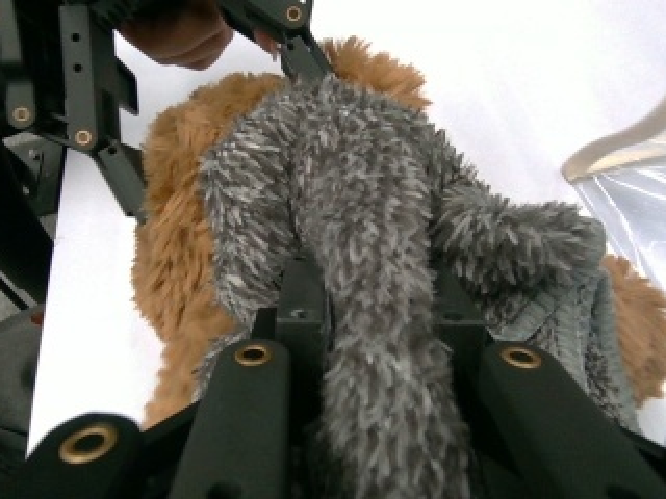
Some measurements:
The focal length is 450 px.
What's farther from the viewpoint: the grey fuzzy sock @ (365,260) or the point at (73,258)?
The point at (73,258).
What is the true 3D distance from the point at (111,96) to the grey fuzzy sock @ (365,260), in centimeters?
About 13 cm.
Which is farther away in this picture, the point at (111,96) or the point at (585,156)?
The point at (585,156).
